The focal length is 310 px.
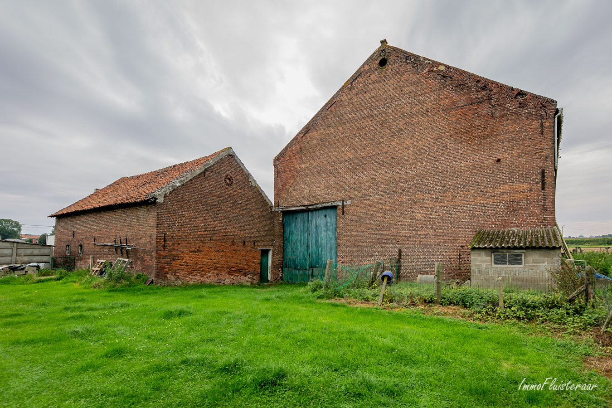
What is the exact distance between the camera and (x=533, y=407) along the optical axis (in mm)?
3693

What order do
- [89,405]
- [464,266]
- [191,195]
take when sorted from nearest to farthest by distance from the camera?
1. [89,405]
2. [464,266]
3. [191,195]

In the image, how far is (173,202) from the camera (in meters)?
13.7

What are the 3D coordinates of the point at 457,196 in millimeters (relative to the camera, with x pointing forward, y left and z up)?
(12477, -6167, 286)

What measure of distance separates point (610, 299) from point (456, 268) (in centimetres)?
555

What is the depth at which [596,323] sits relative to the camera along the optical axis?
20.9 ft

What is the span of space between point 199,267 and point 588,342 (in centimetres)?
1353

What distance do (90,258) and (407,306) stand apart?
16631 mm

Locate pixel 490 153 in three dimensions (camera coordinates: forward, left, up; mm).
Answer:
(11984, -7199, 1975)

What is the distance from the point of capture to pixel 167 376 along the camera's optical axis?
14.5ft

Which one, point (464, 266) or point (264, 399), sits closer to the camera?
point (264, 399)

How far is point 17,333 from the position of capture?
20.7 ft

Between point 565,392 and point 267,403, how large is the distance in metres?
3.85

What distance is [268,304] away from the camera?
9758mm

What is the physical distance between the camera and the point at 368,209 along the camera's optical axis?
14.8m

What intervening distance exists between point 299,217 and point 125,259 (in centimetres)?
898

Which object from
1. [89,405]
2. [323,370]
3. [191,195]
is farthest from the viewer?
[191,195]

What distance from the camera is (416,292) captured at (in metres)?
9.73

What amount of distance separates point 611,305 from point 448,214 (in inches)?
262

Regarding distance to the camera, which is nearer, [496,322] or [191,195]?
[496,322]

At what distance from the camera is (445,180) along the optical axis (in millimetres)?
12820

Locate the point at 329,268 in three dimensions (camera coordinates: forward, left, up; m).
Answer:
(11.24, -0.86, -2.37)

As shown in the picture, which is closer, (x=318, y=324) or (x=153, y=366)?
(x=153, y=366)
